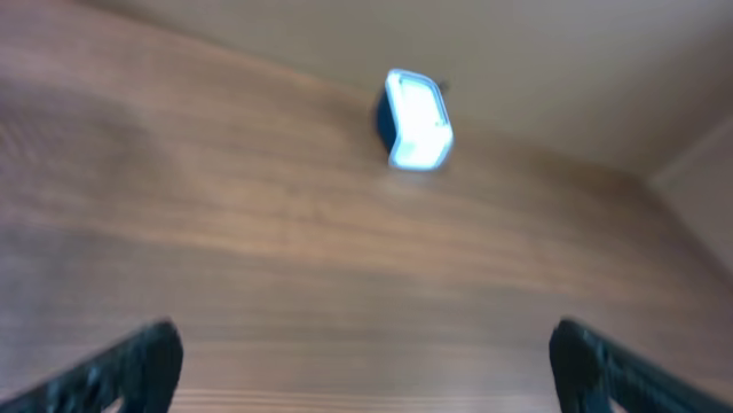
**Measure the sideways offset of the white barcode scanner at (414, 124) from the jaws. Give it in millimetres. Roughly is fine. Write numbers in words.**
right sixty-four millimetres

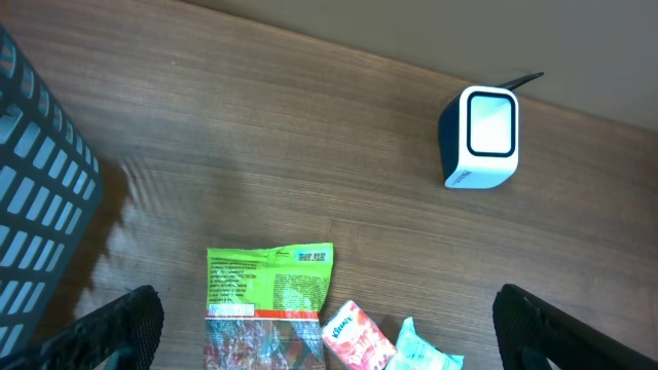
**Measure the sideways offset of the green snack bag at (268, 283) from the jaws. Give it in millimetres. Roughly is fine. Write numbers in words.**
left sixty-six millimetres

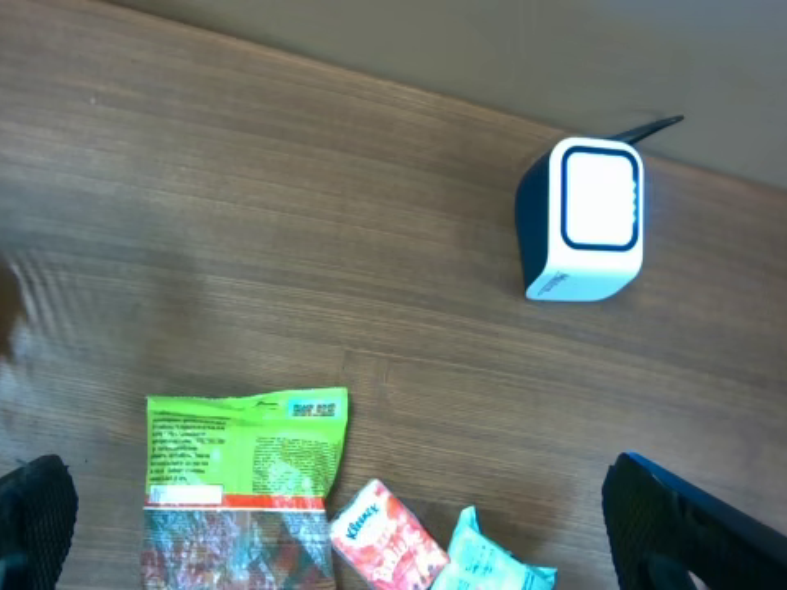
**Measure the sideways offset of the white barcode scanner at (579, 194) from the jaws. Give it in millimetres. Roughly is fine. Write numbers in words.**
right one hundred ninety-two millimetres

